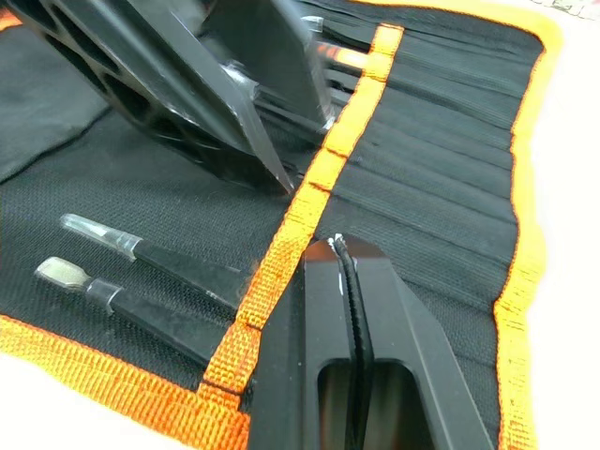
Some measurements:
Which is nearest the camera out of the slim tweezer at 355,328 and point 127,365? Answer in a sentence.
=> That's the slim tweezer at 355,328.
Which is nearest the camera out of point 504,121 and point 330,218? Answer in a sentence.
=> That's point 330,218.
Which is nearest the camera out of point 145,64 and point 535,154? Answer in a sentence.
=> That's point 145,64.
Which is nearest the camera out of point 467,19 and point 206,348? Answer in a sentence.
=> That's point 206,348.
How far would I have to move to get from point 467,19 to the slim tweezer at 355,328 in a straight line? Answer in a sentence.
=> They're about 19cm apart.
Can you estimate how far point 330,218 is from point 504,121? Tell me briefly.
=> Straight line: 10cm.
Can you estimate how far point 145,64 is from point 535,154? Answer in a sentence.
=> That's roughly 15cm.
